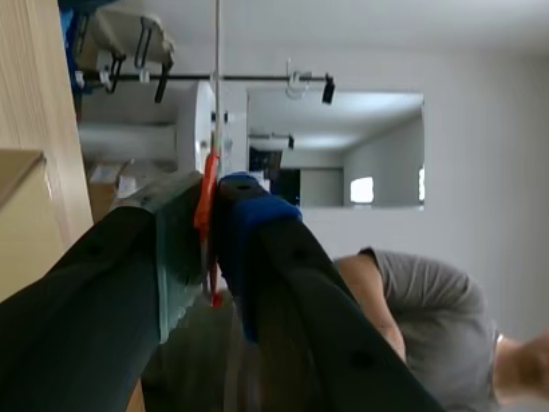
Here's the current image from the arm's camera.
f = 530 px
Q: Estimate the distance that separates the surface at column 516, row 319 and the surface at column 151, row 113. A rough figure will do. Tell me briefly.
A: About 1.9 metres, straight-line.
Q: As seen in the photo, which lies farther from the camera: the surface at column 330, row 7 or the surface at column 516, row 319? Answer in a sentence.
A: The surface at column 516, row 319 is the more distant one.
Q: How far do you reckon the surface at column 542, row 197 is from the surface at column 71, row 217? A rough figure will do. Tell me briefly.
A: ~2.4 metres
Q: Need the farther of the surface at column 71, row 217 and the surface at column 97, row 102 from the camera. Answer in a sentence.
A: The surface at column 97, row 102 is further away.
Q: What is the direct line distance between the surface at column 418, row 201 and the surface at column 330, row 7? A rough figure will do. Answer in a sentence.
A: The distance is about 1.0 metres.
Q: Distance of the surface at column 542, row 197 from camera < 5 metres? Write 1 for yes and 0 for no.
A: 1
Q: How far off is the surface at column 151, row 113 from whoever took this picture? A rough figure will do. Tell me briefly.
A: 2.3 metres or so.
